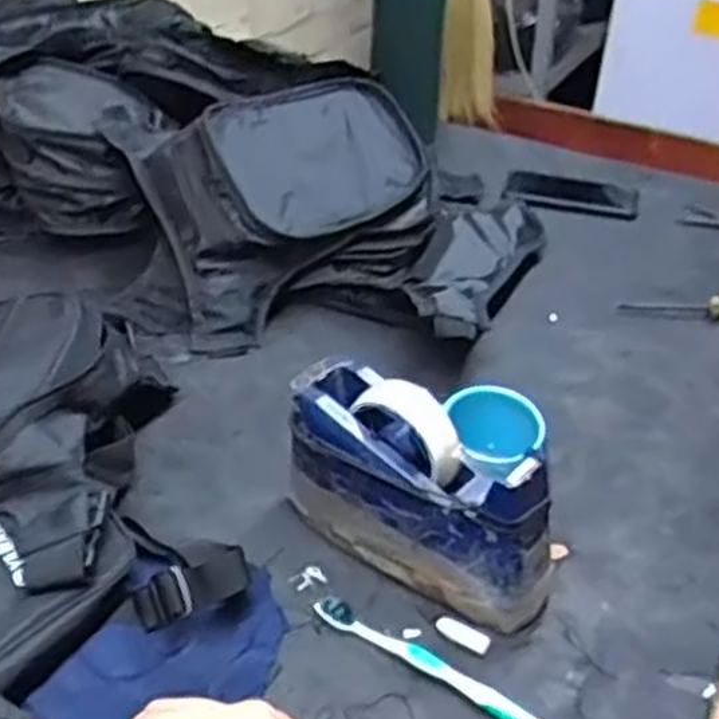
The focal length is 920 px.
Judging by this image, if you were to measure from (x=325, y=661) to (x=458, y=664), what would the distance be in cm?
8.6

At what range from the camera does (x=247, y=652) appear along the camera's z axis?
1.926 feet

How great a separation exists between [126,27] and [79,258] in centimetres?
33.2

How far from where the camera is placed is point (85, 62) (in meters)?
1.11

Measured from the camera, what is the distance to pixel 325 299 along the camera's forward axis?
0.93 meters

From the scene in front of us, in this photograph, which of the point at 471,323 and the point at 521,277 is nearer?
the point at 471,323

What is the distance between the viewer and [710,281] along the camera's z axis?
98.5cm

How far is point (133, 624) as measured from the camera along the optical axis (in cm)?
59.8

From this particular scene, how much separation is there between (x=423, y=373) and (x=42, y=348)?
0.33 m

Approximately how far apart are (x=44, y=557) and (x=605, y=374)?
1.730 ft

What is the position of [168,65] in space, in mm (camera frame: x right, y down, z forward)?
(-225, -347, 1114)

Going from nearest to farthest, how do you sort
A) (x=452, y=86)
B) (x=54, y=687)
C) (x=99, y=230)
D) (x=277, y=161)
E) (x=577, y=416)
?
(x=54, y=687)
(x=577, y=416)
(x=277, y=161)
(x=99, y=230)
(x=452, y=86)

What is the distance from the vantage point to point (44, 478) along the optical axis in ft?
2.03

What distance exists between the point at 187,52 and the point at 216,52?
3.8 cm

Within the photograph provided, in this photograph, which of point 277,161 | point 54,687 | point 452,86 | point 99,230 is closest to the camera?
point 54,687

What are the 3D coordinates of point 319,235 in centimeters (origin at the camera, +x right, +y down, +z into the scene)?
(-3.8, -12.1, 90.8)

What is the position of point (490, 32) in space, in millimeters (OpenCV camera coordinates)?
(256, -635, 1821)

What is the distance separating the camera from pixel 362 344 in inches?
34.68

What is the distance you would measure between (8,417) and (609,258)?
670 mm

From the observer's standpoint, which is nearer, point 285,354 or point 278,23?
point 285,354

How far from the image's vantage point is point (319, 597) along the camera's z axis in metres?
0.64

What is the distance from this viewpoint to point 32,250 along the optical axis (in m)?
1.04
